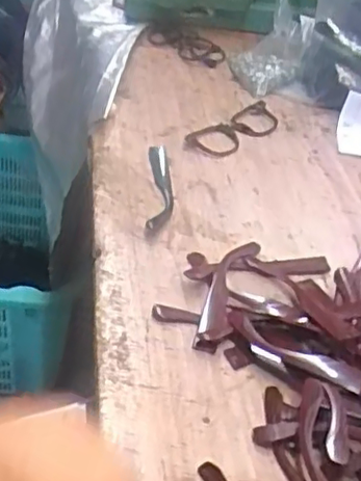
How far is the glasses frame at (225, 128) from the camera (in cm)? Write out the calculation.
Endpoints: (187, 148), (268, 109)
True size ≈ 12.2 cm
Apparent size = sqrt((268 - 187)^2 + (148 - 109)^2) = 90 px
Focal length ≈ 640 px
Distance = focal length * true size / apparent size = 640 * 12.2 / 90 = 86.8 cm
